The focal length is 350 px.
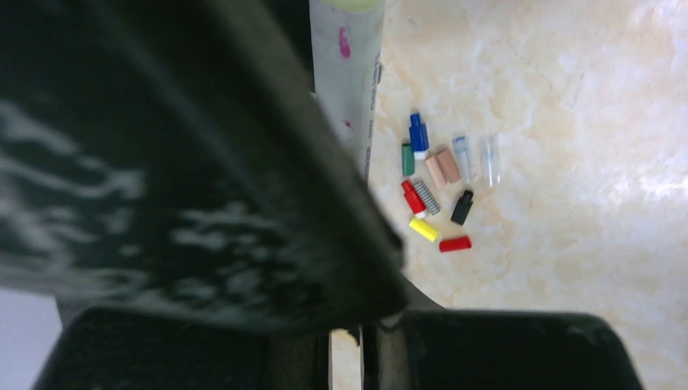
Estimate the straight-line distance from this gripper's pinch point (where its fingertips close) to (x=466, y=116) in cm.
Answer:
19.6

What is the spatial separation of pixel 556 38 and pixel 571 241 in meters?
0.162

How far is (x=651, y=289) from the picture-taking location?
274mm

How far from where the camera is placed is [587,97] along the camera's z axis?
24.5 centimetres

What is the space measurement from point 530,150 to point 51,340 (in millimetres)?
640

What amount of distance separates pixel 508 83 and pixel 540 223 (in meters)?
0.122

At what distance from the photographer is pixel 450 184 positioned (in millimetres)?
329

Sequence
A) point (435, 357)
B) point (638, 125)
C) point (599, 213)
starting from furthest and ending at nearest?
point (599, 213), point (638, 125), point (435, 357)

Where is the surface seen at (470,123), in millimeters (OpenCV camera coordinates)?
(103, -60, 296)

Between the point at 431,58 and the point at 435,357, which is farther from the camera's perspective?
the point at 431,58

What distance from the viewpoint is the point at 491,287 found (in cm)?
35.1

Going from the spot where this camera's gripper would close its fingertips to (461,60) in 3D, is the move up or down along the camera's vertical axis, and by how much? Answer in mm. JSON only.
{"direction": "up", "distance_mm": 127}

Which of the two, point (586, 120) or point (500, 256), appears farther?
point (500, 256)

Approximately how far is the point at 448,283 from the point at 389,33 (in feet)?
0.839

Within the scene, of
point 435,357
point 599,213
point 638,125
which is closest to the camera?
point 435,357

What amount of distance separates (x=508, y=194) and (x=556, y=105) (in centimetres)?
8.2

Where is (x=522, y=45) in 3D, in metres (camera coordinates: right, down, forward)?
(0.126, -0.109, 0.254)

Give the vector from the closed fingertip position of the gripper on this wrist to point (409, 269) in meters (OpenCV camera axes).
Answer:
(0.068, 0.065, 0.249)

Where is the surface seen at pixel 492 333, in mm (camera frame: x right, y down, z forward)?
(14, 13, 33)

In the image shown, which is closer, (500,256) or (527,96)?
(527,96)

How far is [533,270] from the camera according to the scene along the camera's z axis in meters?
0.320

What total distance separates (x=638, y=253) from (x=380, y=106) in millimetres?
243

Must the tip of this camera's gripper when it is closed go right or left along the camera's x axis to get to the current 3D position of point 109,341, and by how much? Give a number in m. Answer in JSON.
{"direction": "left", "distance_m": 0.023}

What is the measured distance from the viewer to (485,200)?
317 mm

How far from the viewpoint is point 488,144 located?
0.967ft

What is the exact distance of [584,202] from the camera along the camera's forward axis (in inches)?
10.79

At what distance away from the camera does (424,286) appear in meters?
0.397
